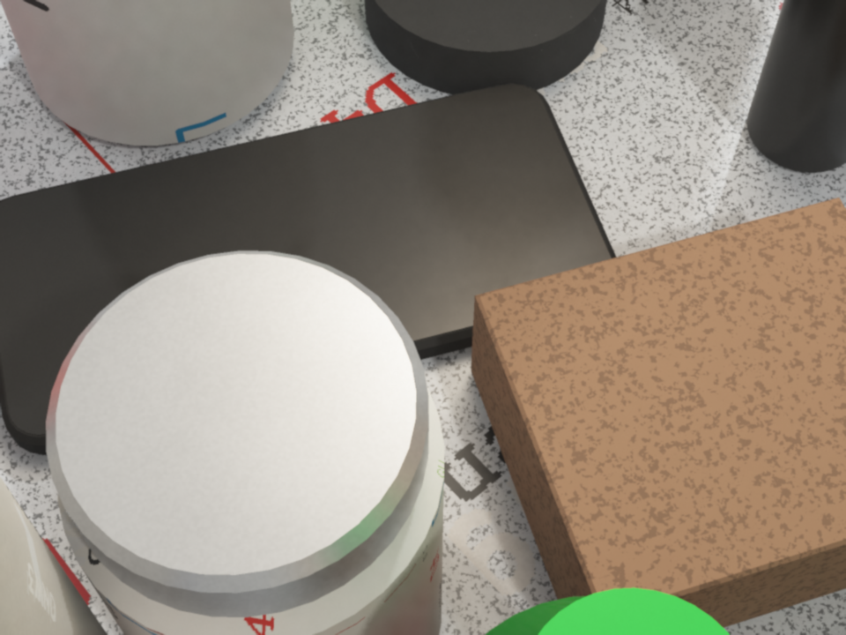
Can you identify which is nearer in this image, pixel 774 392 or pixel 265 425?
pixel 265 425

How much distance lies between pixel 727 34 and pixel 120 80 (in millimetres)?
173

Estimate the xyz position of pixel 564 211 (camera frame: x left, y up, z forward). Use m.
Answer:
(-0.036, 0.027, 0.339)

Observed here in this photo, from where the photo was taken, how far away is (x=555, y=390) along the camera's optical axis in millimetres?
280

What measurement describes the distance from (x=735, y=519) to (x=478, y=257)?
0.100 m

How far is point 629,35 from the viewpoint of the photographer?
1.250ft

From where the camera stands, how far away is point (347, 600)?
20.6cm

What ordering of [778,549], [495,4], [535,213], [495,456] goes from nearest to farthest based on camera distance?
[778,549], [495,456], [535,213], [495,4]

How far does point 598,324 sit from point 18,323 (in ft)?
0.465

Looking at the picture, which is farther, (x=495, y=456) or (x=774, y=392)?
(x=495, y=456)

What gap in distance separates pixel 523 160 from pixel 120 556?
0.613ft

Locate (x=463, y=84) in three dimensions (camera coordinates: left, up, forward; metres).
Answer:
(-0.011, 0.065, 0.365)

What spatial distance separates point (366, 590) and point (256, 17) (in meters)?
0.180

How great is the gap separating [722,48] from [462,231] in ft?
0.340

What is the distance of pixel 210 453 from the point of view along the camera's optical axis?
200mm

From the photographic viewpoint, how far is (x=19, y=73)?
375mm

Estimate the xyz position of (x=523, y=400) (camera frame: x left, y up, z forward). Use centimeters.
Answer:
(-2.1, -1.8, 27.9)

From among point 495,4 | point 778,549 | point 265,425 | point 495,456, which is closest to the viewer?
point 265,425

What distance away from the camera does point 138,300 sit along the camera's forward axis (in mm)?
214

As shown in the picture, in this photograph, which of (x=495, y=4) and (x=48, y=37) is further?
(x=495, y=4)

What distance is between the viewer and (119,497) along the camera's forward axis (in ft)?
0.643

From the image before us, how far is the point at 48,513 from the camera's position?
0.305 m

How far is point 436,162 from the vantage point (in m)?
0.347
